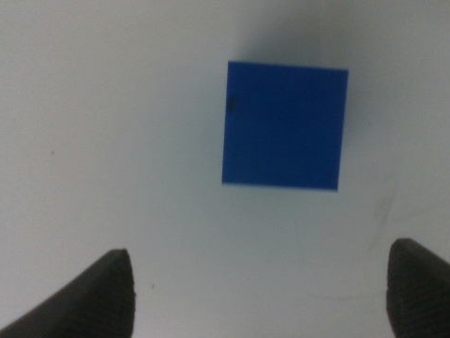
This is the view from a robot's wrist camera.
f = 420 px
1. Would the blue cube at 283,124 go between two walls 7 centimeters apart? Return a boolean.
True
2. i need the depth for the blue cube at 283,124
Tell me briefly.
Looks like 17 centimeters.
